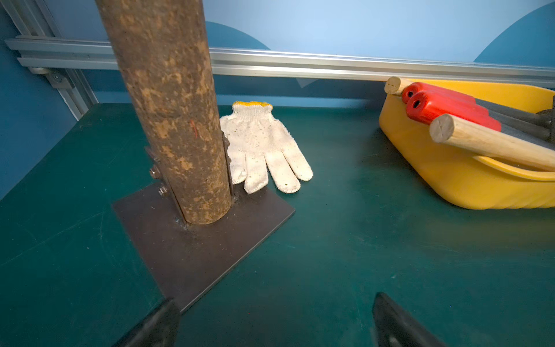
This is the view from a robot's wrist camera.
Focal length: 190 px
The camera sees the surface at (253, 143) at a depth of 28.4 centimeters.
Measured in 3D, the distance from the surface at (414, 44) to the surface at (280, 302) is 46.5 centimeters.
The depth of the surface at (335, 330) is 14.6 centimeters.
